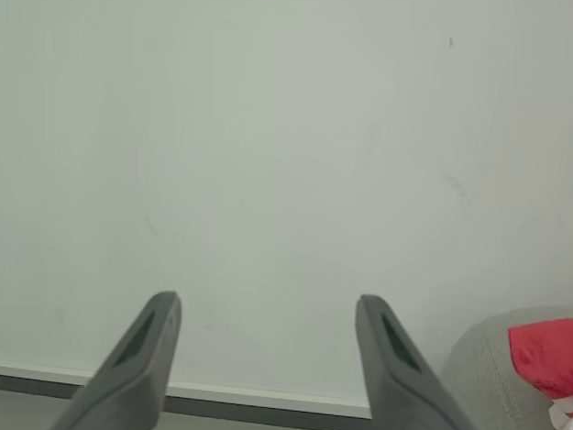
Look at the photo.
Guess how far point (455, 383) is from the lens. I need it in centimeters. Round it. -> 43 centimeters.
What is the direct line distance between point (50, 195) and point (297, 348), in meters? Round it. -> 0.45 meters.
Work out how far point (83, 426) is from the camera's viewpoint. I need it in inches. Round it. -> 3 inches.
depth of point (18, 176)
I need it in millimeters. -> 685 millimeters.
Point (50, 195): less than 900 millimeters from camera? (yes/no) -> Yes.
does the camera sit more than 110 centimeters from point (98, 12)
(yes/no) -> No.
